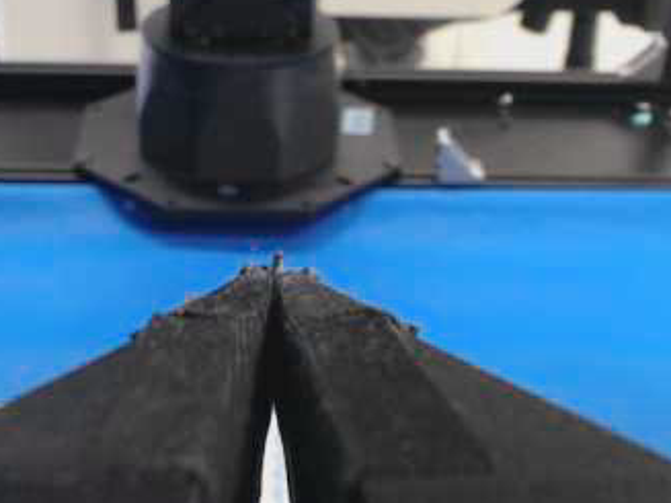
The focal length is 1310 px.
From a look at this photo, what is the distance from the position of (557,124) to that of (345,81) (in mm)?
147

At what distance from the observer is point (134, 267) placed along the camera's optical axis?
2.343 feet

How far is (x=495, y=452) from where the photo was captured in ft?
0.291

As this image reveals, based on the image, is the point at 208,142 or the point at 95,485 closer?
the point at 95,485

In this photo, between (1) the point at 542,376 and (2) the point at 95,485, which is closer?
(2) the point at 95,485

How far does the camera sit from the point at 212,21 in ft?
2.382

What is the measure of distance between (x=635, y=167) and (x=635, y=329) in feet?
0.635

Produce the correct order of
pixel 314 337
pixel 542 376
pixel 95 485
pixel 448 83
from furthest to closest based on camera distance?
pixel 448 83
pixel 542 376
pixel 314 337
pixel 95 485

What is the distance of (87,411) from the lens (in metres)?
0.094

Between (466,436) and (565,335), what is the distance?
0.594m

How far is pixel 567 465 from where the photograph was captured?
0.085 metres

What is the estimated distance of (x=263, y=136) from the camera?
2.442 feet

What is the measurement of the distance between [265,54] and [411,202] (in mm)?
132

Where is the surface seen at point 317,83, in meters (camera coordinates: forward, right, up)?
(0.750, -0.011, 0.096)

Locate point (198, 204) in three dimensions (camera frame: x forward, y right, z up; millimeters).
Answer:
(747, -79, 27)

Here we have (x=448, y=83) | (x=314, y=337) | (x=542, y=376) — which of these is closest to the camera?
(x=314, y=337)

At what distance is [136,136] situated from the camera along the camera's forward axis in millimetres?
818

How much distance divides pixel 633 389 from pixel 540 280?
103 mm

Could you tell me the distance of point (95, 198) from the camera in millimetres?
781

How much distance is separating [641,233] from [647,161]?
0.098 m

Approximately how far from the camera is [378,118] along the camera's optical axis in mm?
854

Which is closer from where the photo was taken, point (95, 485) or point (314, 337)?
point (95, 485)

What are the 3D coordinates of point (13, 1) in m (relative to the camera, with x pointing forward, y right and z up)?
(1.352, -0.338, 0.264)
